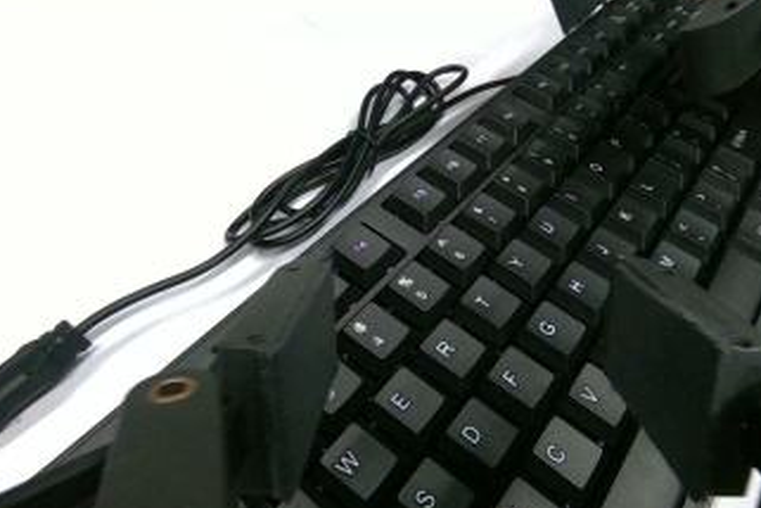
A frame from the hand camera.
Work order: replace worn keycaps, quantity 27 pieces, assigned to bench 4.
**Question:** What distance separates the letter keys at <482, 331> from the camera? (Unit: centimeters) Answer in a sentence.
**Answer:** The image puts the letter keys at <482, 331> at a depth of 15 centimeters.

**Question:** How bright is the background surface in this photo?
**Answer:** It is very bright and looks washed out to nearly pure white in places.

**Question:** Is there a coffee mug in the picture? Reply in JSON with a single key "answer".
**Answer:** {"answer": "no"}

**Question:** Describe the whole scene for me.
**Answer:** A black computer keyboard with light lettering lies at an angle on a white surface. A black cable, looped into a bundle, rests beside it. Dark gripper fingers reach into view over the keyboard from the lower part of the picture.

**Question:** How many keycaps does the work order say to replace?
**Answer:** 27 pieces

